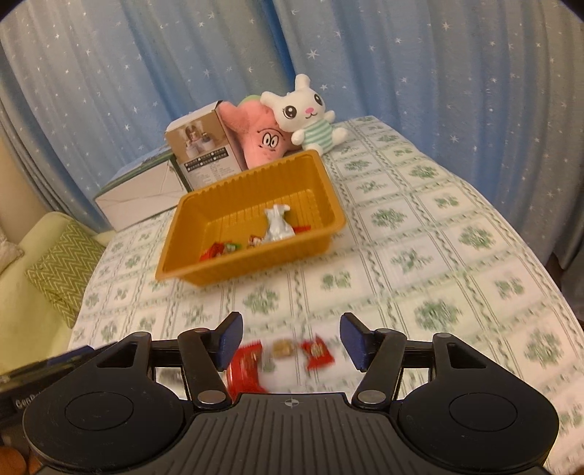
**Question:** Depth estimate for pixel 503,249, please.
**Answer:** 27.4cm

**Question:** Estimate the distance that separates pixel 415,134 and the larger red packet at 246,369.
**Answer:** 83.4cm

**Question:** Could you tell me how far apart pixel 291,345 and the small red sachet at 317,353 really are?
**Answer:** 3.5cm

**Question:** Can you see the small tan sweet? Yes or no?
**Answer:** yes

